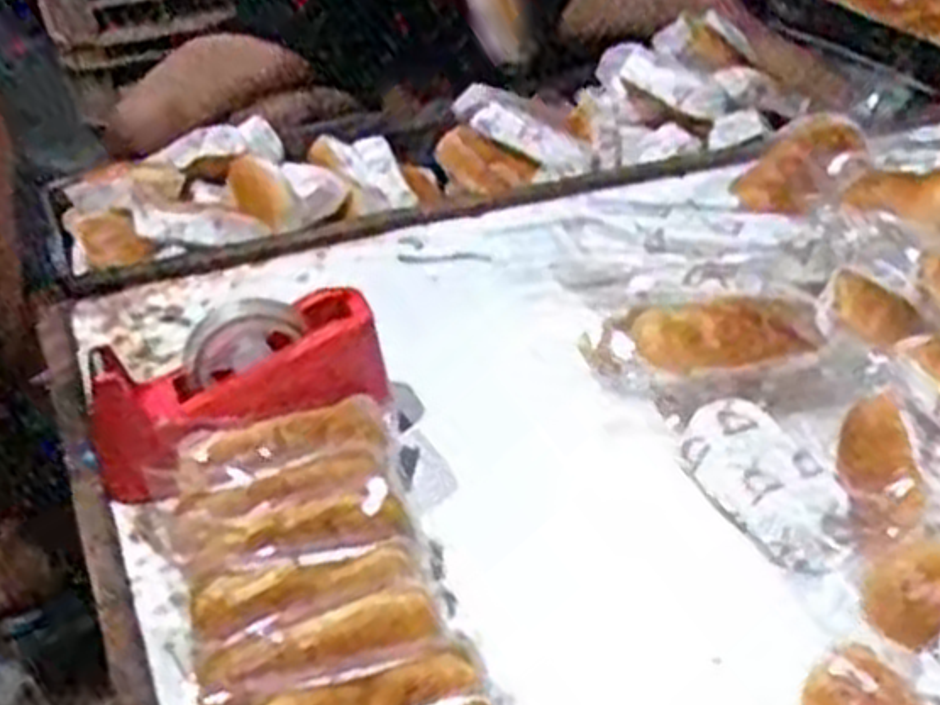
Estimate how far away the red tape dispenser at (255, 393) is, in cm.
95.8
